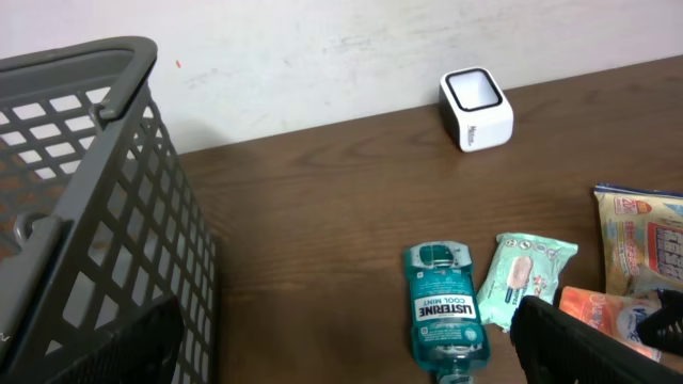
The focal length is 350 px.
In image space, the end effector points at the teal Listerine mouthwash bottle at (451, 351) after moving down.
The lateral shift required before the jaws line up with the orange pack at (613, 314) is 24 centimeters right.
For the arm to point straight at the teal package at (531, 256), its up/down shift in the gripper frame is 15 centimeters down.
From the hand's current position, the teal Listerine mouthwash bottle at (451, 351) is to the right.
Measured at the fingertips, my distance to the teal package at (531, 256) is 35 centimeters.
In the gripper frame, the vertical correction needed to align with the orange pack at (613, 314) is 16 centimeters down.
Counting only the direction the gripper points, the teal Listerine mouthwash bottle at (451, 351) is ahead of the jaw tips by 15 centimeters.
